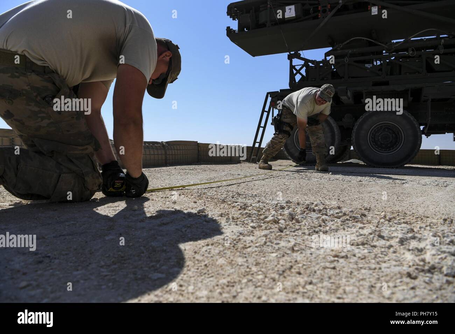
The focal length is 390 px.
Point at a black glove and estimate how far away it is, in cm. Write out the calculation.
Pixel: (113, 179)
Edge pixels: (110, 161), (114, 195)
Apparent size = sqrt((114 - 110)**2 + (195 - 161)**2) = 34 px
Actual size ~ 13.5 cm
Depth = focal length * actual size / apparent size = 390 * 13.5 / 34 = 154.9 cm
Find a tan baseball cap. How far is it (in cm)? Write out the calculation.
Pixel: (169, 75)
Edge pixels: (156, 98), (177, 45)
Apparent size = sqrt((177 - 156)**2 + (98 - 45)**2) = 57 px
Actual size ~ 22.8 cm
Depth = focal length * actual size / apparent size = 390 * 22.8 / 57 = 156.0 cm
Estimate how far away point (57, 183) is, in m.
1.35
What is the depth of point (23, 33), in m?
1.23
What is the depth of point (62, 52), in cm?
128.1
